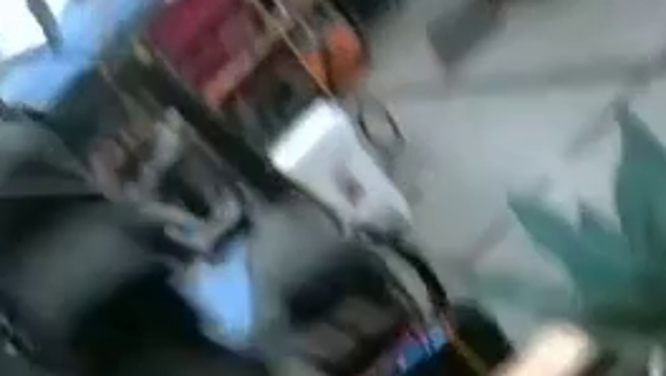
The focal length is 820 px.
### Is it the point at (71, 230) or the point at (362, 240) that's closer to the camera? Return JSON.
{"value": "point at (71, 230)"}

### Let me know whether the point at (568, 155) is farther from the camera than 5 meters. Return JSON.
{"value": false}

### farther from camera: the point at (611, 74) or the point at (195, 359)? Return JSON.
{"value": "point at (611, 74)"}

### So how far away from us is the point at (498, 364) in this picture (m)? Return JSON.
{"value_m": 2.05}

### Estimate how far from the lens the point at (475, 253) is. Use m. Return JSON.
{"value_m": 3.28}

